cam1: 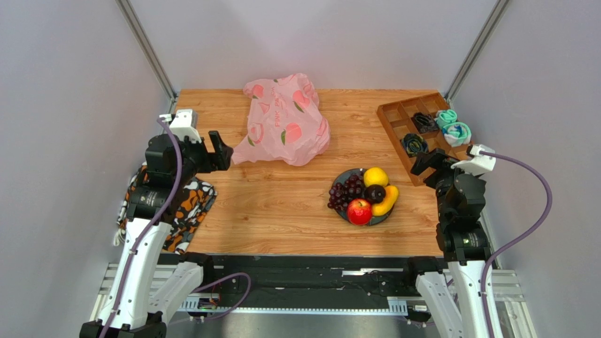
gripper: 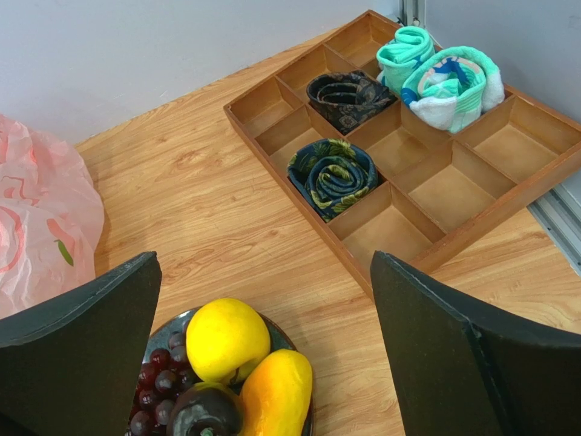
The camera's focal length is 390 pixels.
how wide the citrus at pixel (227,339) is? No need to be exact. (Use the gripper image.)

around 8 centimeters

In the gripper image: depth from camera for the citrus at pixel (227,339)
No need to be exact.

around 34 centimeters

